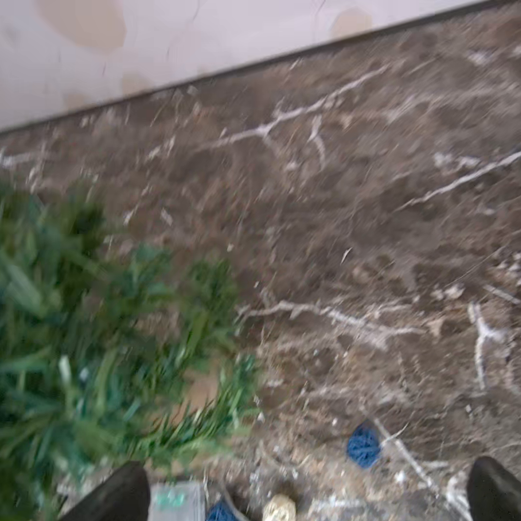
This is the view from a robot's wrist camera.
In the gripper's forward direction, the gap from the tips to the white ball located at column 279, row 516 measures 10.4cm.
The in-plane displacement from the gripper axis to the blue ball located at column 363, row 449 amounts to 4.4cm to the right and 13.8cm down.
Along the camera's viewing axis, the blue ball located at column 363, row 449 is 26.5cm out.
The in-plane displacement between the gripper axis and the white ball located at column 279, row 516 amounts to 2.6cm to the left and 19.4cm down.
